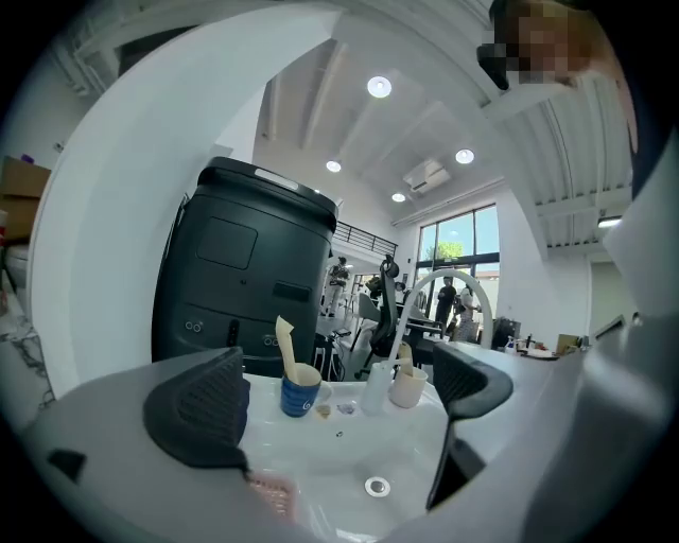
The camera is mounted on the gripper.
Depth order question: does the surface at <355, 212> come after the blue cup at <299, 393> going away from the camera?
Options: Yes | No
Yes
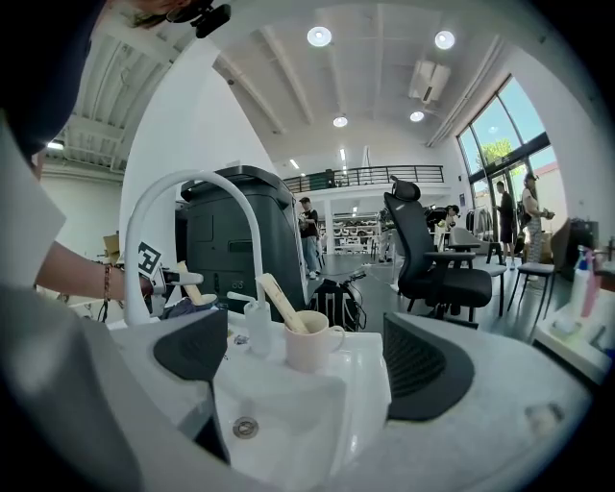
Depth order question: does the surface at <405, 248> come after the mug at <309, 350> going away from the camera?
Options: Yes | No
Yes
